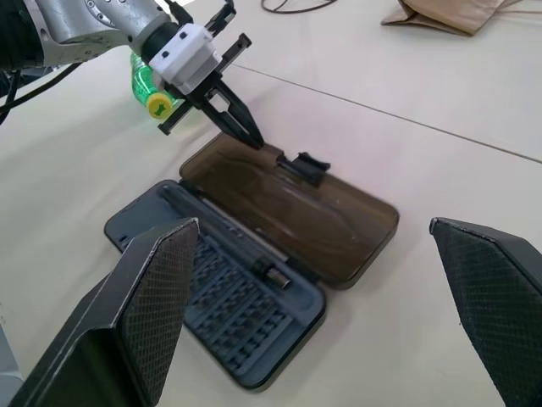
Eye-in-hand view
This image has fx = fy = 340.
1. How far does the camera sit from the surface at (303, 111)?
39.2 centimeters
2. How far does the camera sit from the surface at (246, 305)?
23.8 centimeters
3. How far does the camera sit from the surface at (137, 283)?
6.4 centimeters
